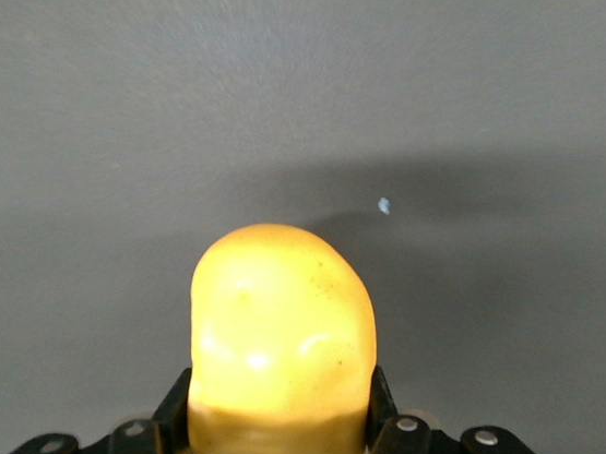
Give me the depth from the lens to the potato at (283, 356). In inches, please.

5 inches

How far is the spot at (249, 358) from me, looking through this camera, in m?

0.12 meters

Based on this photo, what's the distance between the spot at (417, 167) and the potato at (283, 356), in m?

0.11 meters

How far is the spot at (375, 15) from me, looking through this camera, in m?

0.18 meters

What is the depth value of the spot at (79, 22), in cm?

18 centimeters

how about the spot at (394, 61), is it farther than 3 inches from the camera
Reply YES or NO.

YES

